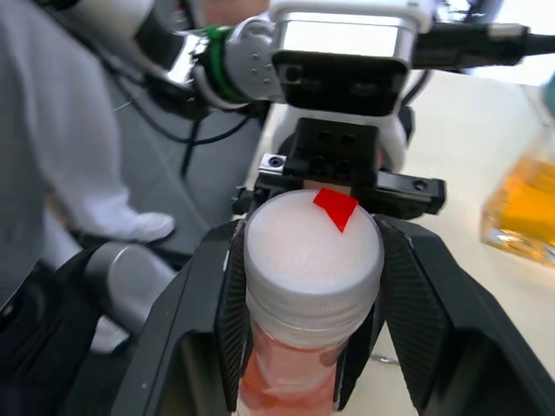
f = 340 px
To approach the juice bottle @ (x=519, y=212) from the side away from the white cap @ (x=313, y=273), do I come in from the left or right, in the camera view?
right

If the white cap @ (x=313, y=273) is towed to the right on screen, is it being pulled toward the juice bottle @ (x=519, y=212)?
yes

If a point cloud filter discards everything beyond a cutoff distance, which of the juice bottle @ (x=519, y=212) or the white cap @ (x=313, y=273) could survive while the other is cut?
the white cap

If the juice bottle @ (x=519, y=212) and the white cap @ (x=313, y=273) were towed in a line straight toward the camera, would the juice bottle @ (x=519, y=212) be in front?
no

